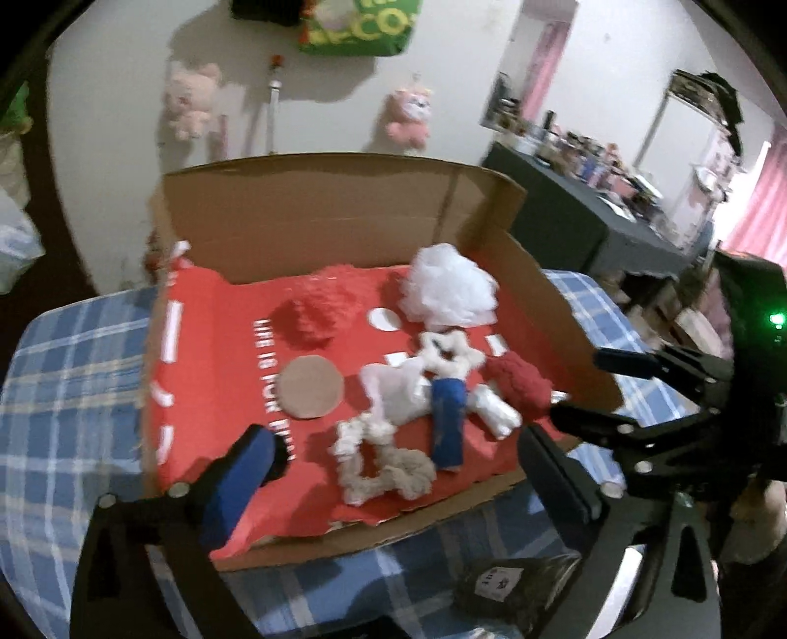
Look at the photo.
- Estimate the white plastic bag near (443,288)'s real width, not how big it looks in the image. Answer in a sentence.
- From the image, the width of the white plastic bag near (443,288) is estimated at 10 cm.
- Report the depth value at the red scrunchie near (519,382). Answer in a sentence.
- The red scrunchie near (519,382) sits 25 cm from the camera.
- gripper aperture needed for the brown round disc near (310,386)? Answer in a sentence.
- Side to side, the width of the brown round disc near (310,386) is about 5 cm.
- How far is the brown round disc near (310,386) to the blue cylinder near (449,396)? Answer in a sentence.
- Taking depth into account, the brown round disc near (310,386) and the blue cylinder near (449,396) are 11 cm apart.
